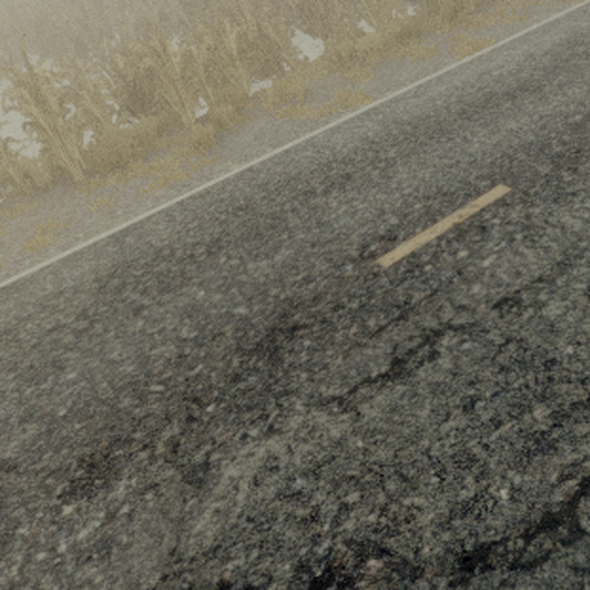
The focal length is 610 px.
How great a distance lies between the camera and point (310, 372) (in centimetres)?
493

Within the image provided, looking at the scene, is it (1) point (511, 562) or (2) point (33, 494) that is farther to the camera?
(2) point (33, 494)

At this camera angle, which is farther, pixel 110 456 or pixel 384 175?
pixel 384 175

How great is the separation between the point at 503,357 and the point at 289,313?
2.01 metres

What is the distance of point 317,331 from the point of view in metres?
5.32

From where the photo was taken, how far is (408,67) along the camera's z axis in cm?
1091

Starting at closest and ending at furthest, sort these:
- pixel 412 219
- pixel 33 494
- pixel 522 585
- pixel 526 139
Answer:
1. pixel 522 585
2. pixel 33 494
3. pixel 412 219
4. pixel 526 139

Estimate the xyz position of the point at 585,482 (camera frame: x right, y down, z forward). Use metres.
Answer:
(1.83, 1.18, 3.56)

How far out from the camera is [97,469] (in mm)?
4736

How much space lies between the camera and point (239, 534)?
3951 millimetres

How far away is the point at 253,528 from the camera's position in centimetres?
396

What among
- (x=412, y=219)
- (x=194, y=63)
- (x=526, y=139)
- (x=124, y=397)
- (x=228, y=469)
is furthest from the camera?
(x=194, y=63)

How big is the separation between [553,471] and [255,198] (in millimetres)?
5183

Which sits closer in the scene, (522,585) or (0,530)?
(522,585)

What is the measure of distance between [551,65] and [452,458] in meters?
7.18

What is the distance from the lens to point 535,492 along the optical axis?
11.8 feet

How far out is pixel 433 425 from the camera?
13.7 feet

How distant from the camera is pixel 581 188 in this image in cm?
597

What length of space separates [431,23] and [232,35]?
421cm

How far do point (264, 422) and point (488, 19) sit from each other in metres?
10.5

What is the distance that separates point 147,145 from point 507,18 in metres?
7.37

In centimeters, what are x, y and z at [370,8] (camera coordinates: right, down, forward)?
(175, -628, 1349)

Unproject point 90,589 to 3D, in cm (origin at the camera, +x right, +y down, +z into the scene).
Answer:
(-126, 186, 395)
